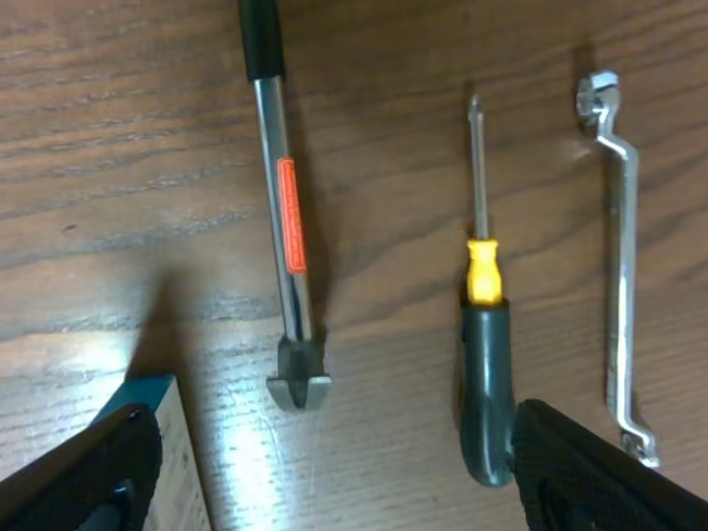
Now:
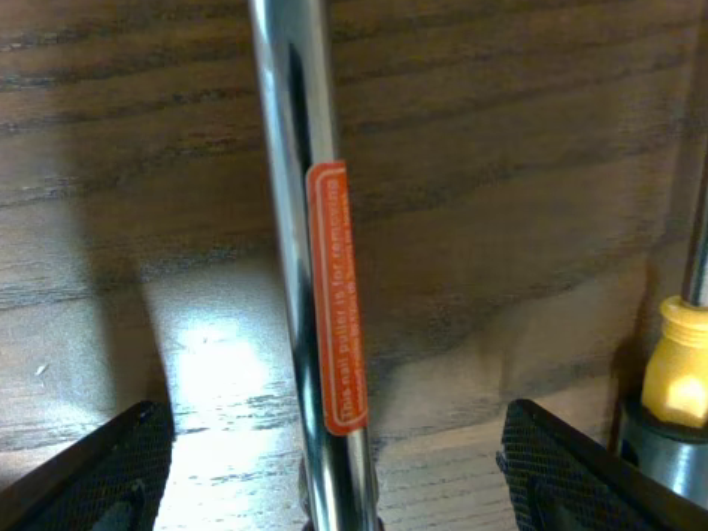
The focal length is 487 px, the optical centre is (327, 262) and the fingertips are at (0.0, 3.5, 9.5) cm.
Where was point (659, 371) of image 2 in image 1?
[470, 278]
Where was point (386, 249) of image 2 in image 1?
[322, 214]
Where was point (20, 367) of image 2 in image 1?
[134, 278]
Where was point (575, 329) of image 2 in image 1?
[428, 260]
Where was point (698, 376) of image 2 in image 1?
[487, 276]
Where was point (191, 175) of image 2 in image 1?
[227, 176]
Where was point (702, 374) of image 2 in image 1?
[489, 275]
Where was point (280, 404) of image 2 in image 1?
[267, 303]
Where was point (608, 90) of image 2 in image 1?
[424, 135]
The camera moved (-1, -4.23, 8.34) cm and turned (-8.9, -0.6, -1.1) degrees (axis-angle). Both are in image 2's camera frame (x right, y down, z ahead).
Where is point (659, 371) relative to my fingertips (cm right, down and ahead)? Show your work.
Match in image 1: (470, 278)
Lens distortion: small
Corrected for the turn = (470, 278) rotated by (8.9, 0.6, 1.1) degrees = (477, 205)
Disparity in x = 477 − 659 = -182 px
Pixels from centre = 477 − 327 = 150 px
Depth = (focal length × move right − pixels from centre × move ahead) / disparity = (487 × (-1) − 150 × 8.34) / (-182) = (-487 − 1251) / (-182) = -1738 / (-182) = 9.5 cm
Right of the camera = (x − centre x) × depth / focal length = (659 − 327) × 9.5 / 487 = 6.5 cm
Down from the camera = (y − centre y) × depth / focal length = (371 − 262) × 9.5 / 487 = 2.1 cm
Offset = (right, down, depth) − fingertips = (6.5, 2.1, 9.5) − (0.0, 3.5, 9.5) = (6.5, -1.4, 0.0) cm
Between the fingers? no
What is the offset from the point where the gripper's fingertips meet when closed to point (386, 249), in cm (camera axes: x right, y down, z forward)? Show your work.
Match in image 1: (322, 214)
Lens distortion: small
Corrected for the turn = (322, 214) rotated by (8.9, 0.6, 1.1) degrees = (329, 136)
Disparity in y = 136 − 249 = -113 px
Pixels from centre = 136 − 262 = -126 px
Depth = (focal length × move down − pixels from centre × move ahead) / disparity = (487 × (-4.23) − (-126) × 8.34) / (-113) = (-2060.01 − (-1050.84)) / (-113) = -1009.17 / (-113) = 8.9 cm
Right of the camera = (x − centre x) × depth / focal length = (386 − 327) × 8.9 / 487 = 1.1 cm
Down from the camera = (y − centre y) × depth / focal length = (249 − 262) × 8.9 / 487 = -0.2 cm
Offset = (right, down, depth) − fingertips = (1.1, -0.2, 8.9) − (0.0, 3.5, 9.5) = (1.1, -3.7, -0.6) cm
Between the fingers? no
